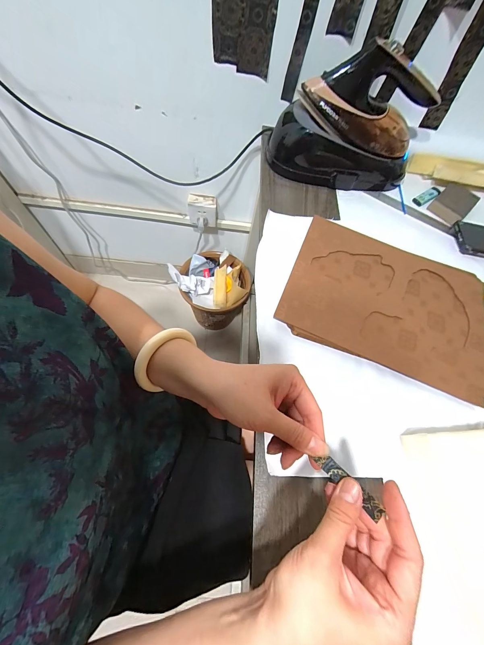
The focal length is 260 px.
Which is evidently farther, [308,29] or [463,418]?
[308,29]

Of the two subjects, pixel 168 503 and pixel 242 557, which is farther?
pixel 168 503

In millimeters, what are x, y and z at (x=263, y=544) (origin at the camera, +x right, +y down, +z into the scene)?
(25, 253, 297)

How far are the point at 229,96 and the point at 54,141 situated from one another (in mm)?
472

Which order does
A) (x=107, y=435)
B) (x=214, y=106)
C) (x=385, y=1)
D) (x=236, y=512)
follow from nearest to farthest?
1. (x=107, y=435)
2. (x=236, y=512)
3. (x=385, y=1)
4. (x=214, y=106)

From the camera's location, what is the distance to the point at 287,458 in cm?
23.0

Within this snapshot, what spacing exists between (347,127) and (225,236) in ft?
1.770

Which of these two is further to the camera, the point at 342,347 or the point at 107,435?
the point at 342,347

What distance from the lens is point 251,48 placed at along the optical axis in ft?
1.573

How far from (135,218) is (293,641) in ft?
3.348

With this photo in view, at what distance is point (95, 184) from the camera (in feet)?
2.582

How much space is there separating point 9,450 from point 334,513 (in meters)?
0.234

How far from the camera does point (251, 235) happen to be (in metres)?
0.928

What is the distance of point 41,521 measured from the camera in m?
0.177

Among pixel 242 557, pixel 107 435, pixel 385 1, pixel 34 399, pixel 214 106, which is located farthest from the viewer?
pixel 214 106

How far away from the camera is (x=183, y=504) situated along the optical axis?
0.367 meters

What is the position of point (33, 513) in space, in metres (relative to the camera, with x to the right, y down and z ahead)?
(-0.139, 0.128, 0.174)

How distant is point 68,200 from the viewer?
0.832m

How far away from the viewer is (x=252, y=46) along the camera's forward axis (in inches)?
18.64

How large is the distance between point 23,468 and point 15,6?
788mm

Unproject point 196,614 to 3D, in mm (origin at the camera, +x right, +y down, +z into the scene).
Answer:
(-37, 240, 215)

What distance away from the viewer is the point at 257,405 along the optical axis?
0.734 feet

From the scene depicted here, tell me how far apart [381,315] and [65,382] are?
43.5cm
